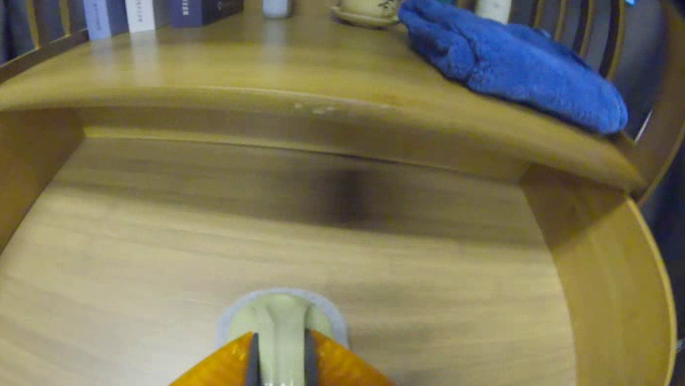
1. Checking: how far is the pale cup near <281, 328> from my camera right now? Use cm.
The camera is 13.2cm from the pale cup near <281, 328>.
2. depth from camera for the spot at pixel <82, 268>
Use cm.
Depth: 16.7cm.
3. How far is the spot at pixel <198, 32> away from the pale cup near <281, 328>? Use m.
It comes to 0.287m.
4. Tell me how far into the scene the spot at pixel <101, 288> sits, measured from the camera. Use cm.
Close to 16.1cm.
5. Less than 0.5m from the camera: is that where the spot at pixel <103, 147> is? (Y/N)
Y
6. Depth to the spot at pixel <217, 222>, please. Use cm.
Around 22.8cm.
